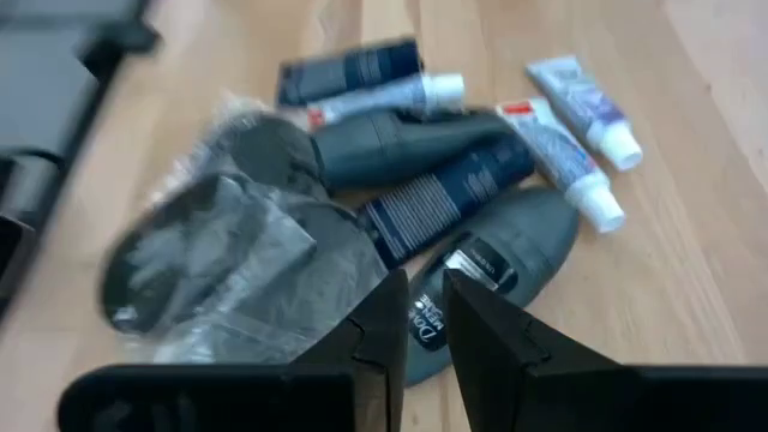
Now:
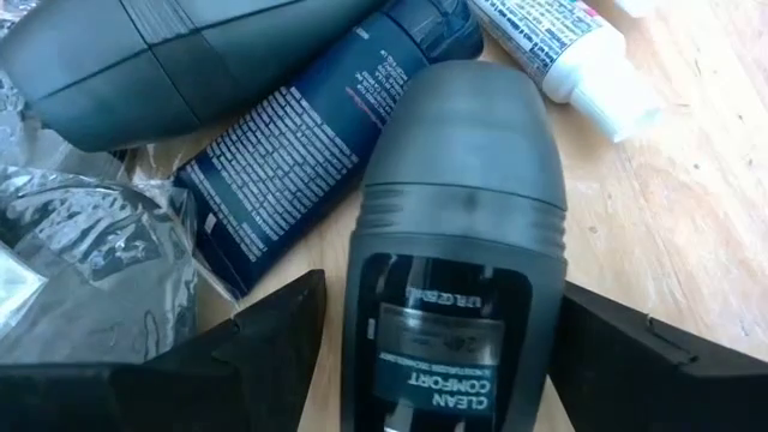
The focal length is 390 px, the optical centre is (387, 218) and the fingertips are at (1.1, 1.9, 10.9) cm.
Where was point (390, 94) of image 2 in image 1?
[483, 186]
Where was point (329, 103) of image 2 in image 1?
[452, 186]
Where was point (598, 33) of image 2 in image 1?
[594, 175]
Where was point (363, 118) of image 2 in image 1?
[468, 196]
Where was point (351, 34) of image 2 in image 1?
[468, 155]
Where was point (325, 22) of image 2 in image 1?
[456, 147]
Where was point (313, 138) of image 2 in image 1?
[441, 202]
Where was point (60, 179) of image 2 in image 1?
[325, 202]
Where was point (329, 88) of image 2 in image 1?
[453, 178]
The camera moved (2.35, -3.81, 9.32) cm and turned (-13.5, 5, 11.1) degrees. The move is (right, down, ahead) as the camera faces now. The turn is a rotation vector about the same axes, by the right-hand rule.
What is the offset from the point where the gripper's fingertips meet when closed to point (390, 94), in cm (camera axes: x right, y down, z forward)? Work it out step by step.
Same point in image 1: (483, 186)
Lens distortion: small
Without the rotation = (483, 186) rotated by (13.5, -5, -11.1) degrees = (434, 76)
Parallax in x = 434 - 390 = 44 px
Pixels from centre = 434 - 387 = 47 px
Depth = (focal length * move right - pixels from centre * move ahead) / parallax = (390 * 2.35 - 47 * 9.32) / 44 = (916.5 - 438.04) / 44 = 478.46 / 44 = 10.9 cm
Right of the camera = (x - centre x) * depth / focal length = (390 - 387) * 10.9 / 390 = 0.1 cm
Down from the camera = (y - centre y) * depth / focal length = (94 - 218) * 10.9 / 390 = -3.5 cm
Offset = (right, down, depth) - fingertips = (0.1, -3.5, 10.9) - (1.1, 1.9, 10.9) = (-1.0, -5.4, 0.0) cm
Is that point where the fingertips would close? no
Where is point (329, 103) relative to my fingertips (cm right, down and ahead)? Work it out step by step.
Same point in image 1: (452, 186)
Lens distortion: small
Without the rotation = (452, 186) rotated by (13.5, -5, -11.1) degrees = (403, 82)
Parallax in x = 403 - 329 = 74 px
Pixels from centre = 403 - 387 = 16 px
Depth = (focal length * move right - pixels from centre * move ahead) / parallax = (390 * 2.35 - 16 * 9.32) / 74 = (916.5 - 149.12) / 74 = 767.38 / 74 = 10.4 cm
Right of the camera = (x - centre x) * depth / focal length = (329 - 387) * 10.4 / 390 = -1.5 cm
Down from the camera = (y - centre y) * depth / focal length = (103 - 218) * 10.4 / 390 = -3.1 cm
Offset = (right, down, depth) - fingertips = (-1.5, -3.1, 10.4) - (1.1, 1.9, 10.9) = (-2.6, -5.0, -0.5) cm
Is that point where the fingertips would close? no
